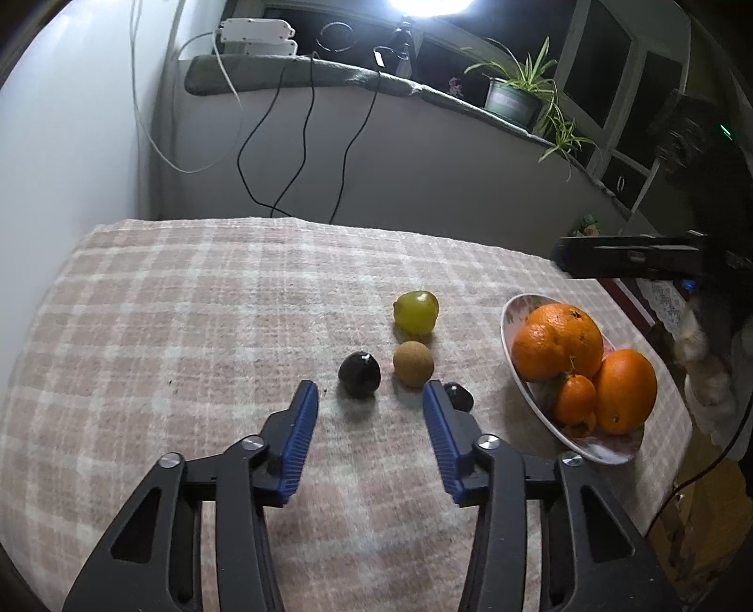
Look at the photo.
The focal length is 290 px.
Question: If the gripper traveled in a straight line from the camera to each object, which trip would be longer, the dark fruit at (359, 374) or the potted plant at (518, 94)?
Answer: the potted plant

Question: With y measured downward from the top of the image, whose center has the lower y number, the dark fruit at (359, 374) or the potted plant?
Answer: the potted plant

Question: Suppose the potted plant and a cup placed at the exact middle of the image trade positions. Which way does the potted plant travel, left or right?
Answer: left

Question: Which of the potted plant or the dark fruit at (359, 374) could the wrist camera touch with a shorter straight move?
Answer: the dark fruit

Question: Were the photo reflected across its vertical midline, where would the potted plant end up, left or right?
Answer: left

